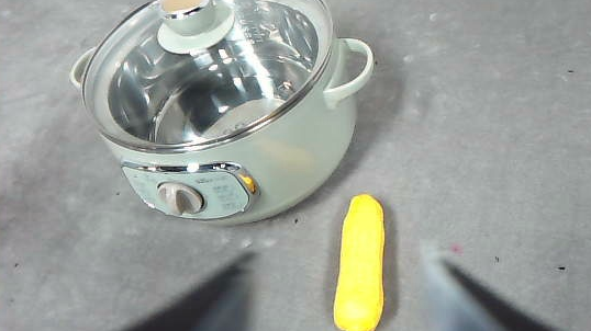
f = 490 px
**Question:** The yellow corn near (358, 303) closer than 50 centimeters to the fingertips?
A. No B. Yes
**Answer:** B.

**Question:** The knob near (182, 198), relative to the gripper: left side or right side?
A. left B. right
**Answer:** A.

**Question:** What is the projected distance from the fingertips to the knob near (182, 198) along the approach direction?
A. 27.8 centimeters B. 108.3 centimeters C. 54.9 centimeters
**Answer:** A.

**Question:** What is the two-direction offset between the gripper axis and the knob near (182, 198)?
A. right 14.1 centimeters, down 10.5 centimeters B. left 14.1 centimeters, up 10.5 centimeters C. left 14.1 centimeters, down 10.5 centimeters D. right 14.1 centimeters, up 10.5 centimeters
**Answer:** C.

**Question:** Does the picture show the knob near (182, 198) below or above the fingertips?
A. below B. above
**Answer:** B.

